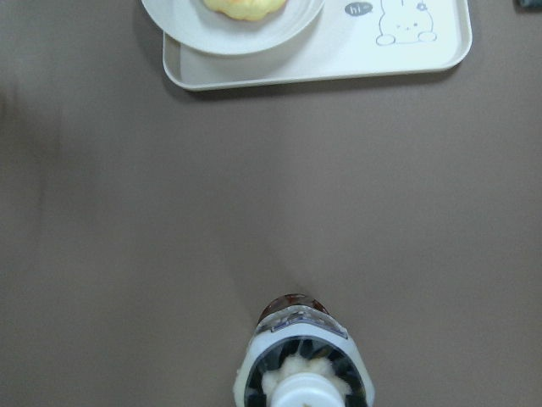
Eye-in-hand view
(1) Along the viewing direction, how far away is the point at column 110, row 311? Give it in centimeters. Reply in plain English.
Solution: The distance between the lens and the point at column 110, row 311 is 36.7 cm.
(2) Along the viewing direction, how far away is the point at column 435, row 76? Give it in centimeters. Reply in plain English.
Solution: The distance between the lens and the point at column 435, row 76 is 37.6 cm.
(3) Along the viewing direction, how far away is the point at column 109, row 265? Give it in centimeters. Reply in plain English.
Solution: The distance between the lens and the point at column 109, row 265 is 37.4 cm.
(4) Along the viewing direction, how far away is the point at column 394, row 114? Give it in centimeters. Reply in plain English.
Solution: The distance between the lens and the point at column 394, row 114 is 37.3 cm.
